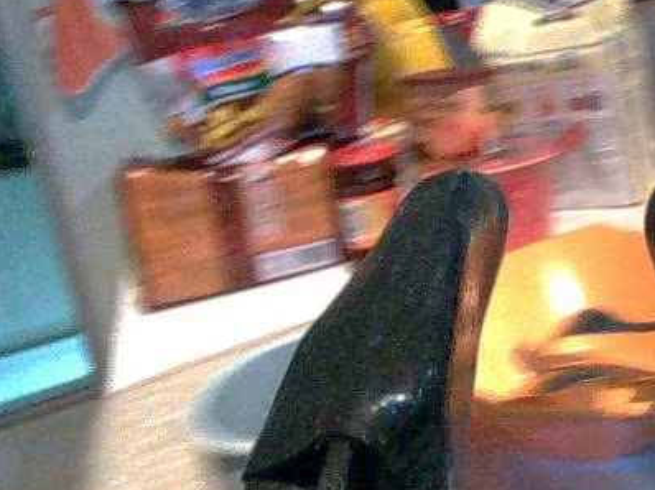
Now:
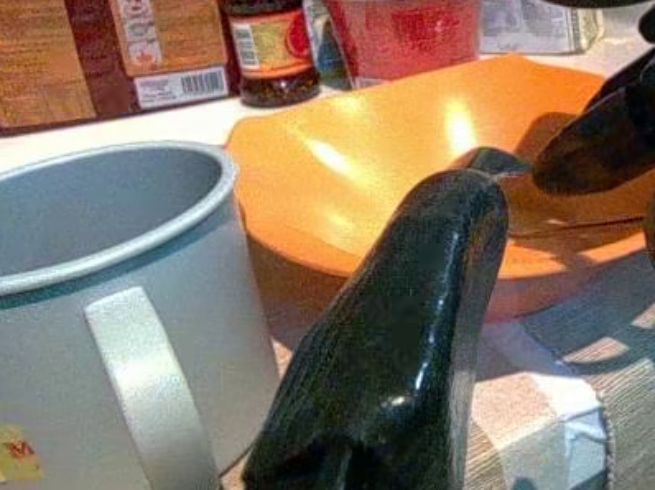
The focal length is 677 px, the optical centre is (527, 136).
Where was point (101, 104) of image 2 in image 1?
[230, 278]
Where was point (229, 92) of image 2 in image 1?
[334, 261]
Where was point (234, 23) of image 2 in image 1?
[342, 203]
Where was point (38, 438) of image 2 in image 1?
out of view
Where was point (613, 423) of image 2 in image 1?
out of view
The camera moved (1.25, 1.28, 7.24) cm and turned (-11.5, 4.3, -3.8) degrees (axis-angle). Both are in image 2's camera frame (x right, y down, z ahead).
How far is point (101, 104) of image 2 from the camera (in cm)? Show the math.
Same point in image 1: (230, 278)
Lens distortion: small
With the camera's turn undone = (230, 278) rotated by (11.5, -4.3, 3.8) degrees = (169, 121)
Disparity in x = 169 - 101 = 68 px
Pixels from centre = 169 - 527 = -358 px
Depth = (focal length * move right - pixels from centre * move ahead) / disparity = (677 * 1.25 - (-358) * 7.24) / 68 = (846.25 - (-2591.92)) / 68 = 3438.17 / 68 = 50.6 cm
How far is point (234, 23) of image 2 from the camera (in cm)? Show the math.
Same point in image 1: (342, 203)
Lens distortion: small
With the camera's turn undone = (342, 203) rotated by (11.5, -4.3, 3.8) degrees = (286, 52)
Disparity in x = 286 - 234 = 52 px
Pixels from centre = 286 - 527 = -241 px
Depth = (focal length * move right - pixels from centre * move ahead) / disparity = (677 * 1.25 - (-241) * 7.24) / 52 = (846.25 - (-1744.84)) / 52 = 2591.09 / 52 = 49.8 cm
